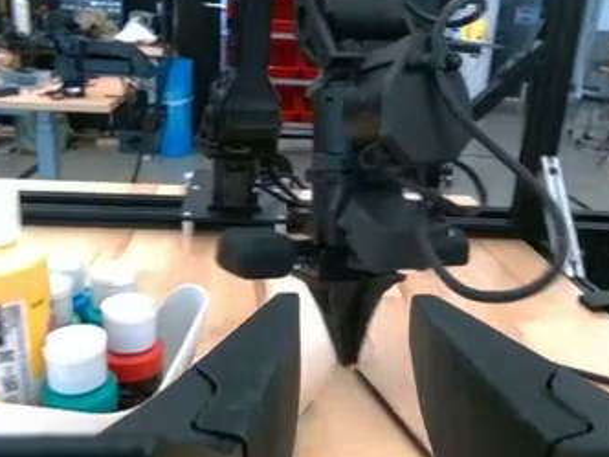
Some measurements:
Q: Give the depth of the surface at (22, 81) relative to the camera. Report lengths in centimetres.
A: Around 205.7 centimetres.
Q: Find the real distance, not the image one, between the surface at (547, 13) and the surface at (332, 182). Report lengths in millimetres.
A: Straight line: 417 millimetres.
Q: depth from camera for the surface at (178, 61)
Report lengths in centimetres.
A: 423.5 centimetres from the camera.
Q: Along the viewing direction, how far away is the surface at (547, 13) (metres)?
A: 0.666 metres from the camera.
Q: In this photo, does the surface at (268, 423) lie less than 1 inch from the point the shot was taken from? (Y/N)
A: N
